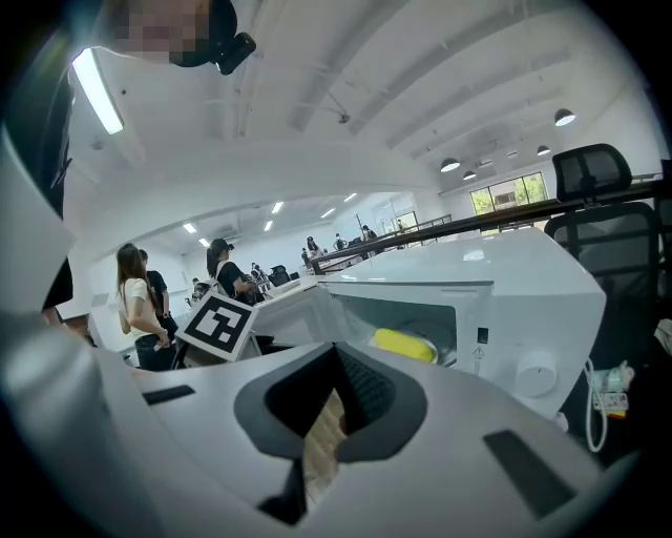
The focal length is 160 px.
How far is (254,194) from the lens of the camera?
2451mm

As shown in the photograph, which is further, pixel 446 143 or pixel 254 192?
pixel 446 143

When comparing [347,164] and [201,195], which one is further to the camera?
[347,164]

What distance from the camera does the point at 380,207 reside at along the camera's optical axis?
4.94 m

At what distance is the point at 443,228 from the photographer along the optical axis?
2.804 feet

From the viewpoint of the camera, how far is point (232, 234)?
445.3 centimetres

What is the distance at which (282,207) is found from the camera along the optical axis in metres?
4.76

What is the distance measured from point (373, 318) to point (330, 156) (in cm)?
368.3

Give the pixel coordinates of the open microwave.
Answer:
(525, 304)

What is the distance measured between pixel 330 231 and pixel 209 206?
355.3cm

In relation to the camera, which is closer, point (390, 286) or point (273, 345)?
point (273, 345)

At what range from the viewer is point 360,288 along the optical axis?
0.914 ft

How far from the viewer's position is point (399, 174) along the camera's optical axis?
419.0cm

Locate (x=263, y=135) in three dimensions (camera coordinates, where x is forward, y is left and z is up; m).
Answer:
(2.275, 1.320, 2.386)

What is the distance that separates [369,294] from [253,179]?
9.984ft

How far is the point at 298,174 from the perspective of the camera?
280.6 cm

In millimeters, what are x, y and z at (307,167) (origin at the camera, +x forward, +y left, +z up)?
(2877, 563, 1965)

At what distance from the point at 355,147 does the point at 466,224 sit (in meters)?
3.80
